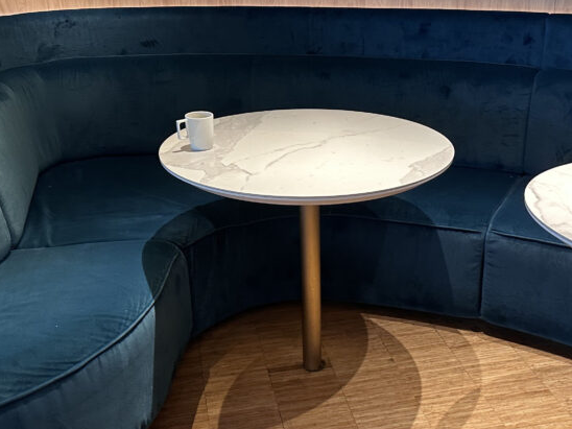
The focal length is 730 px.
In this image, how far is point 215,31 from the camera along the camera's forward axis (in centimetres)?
296

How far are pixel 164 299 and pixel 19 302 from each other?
1.21 ft

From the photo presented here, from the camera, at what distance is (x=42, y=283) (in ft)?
6.30

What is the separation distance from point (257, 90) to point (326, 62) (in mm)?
290

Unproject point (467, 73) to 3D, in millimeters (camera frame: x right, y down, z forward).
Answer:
(670, -519, 2702)

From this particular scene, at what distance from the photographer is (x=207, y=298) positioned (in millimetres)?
2480

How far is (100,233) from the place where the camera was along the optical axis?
2.24m

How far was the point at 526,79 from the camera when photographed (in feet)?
8.57

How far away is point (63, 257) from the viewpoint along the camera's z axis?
2.07m

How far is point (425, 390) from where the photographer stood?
218 centimetres

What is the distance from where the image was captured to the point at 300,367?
7.68 ft

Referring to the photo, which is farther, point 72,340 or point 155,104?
point 155,104

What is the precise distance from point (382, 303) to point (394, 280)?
0.11m

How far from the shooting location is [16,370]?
1.61 m

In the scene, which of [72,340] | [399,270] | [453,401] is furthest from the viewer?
[399,270]

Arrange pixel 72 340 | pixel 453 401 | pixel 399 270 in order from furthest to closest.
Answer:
pixel 399 270, pixel 453 401, pixel 72 340

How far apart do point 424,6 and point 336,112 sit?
736 millimetres

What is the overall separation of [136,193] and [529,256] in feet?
4.34

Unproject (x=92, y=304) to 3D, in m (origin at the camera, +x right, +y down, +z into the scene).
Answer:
(-0.47, 0.22, 1.83)

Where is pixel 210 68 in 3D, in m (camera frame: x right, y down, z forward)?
(-0.29, -0.56, 2.90)

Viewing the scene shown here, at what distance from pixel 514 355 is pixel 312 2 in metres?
1.67

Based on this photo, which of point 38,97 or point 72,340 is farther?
point 38,97

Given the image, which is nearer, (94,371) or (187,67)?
(94,371)
